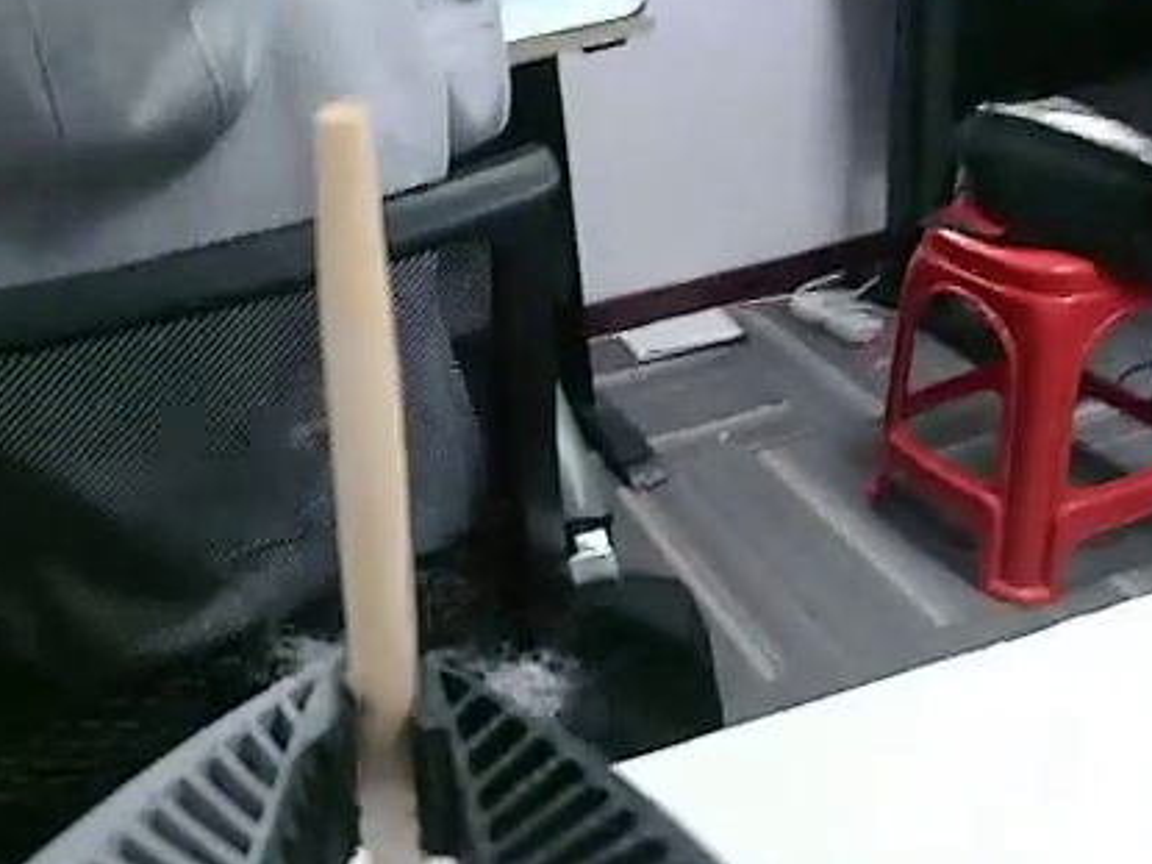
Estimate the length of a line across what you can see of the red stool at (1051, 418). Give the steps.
Actual span ~ 41.9 cm
Opposite edges: (1026, 601), (1074, 257)
Apparent span = sqrt((1074 - 1026)**2 + (601 - 257)**2) = 347 px
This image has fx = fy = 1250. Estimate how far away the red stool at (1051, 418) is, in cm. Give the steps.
Depth = focal length * actual span / apparent span = 1250 * 41.9 / 347 = 150.9 cm
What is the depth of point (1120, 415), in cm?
178.6
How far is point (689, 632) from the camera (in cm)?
88.6
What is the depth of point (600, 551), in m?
0.805
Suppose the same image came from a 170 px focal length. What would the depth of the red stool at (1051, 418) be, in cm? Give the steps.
Depth = focal length * actual span / apparent span = 170 * 41.9 / 347 = 20.5 cm
